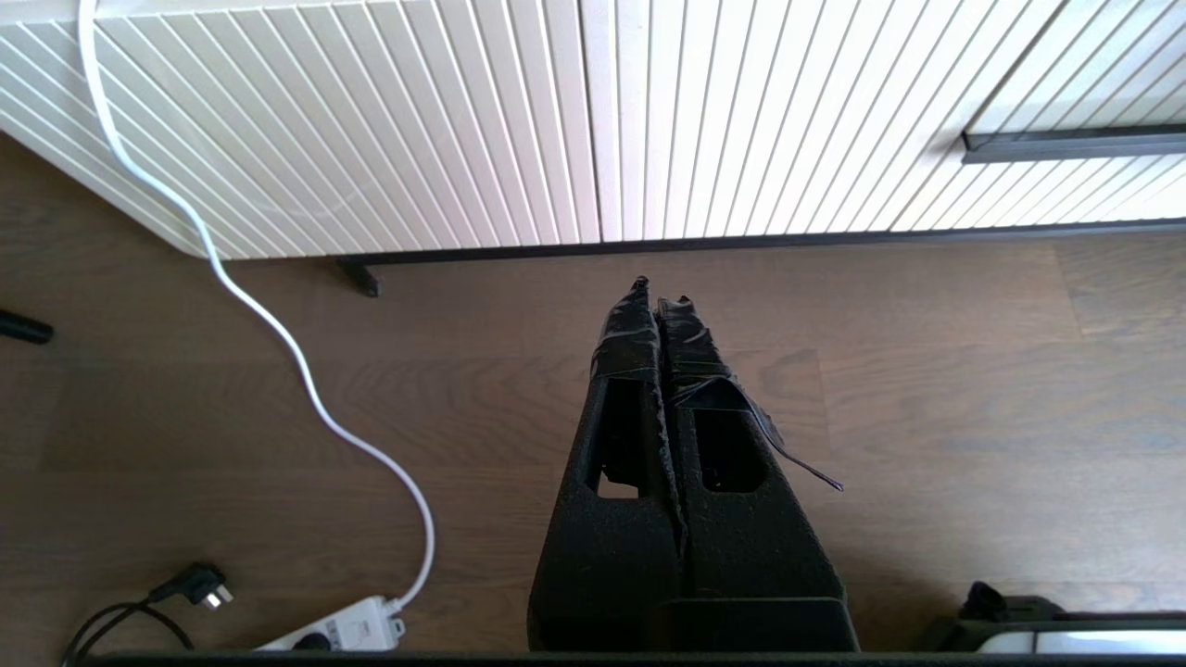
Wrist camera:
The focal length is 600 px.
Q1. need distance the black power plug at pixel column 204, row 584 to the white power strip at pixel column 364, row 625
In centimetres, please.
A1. approximately 20.0 cm

